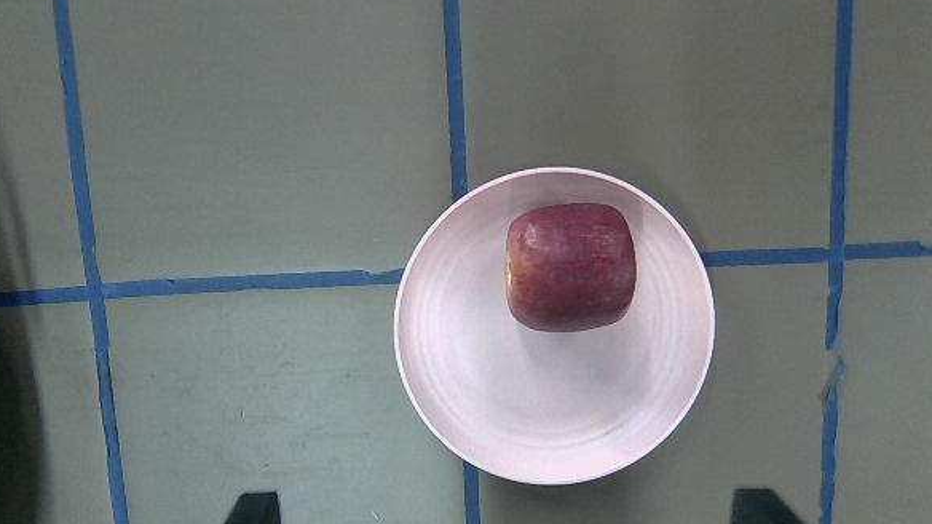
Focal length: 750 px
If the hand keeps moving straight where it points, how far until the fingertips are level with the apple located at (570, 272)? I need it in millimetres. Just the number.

246

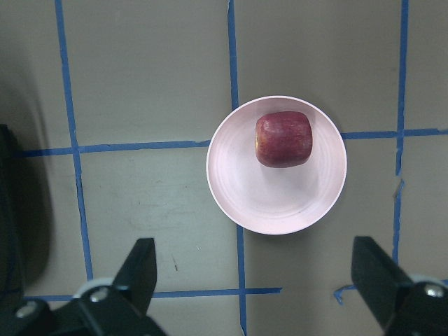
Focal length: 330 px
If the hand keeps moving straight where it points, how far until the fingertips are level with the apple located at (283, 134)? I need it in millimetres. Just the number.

246

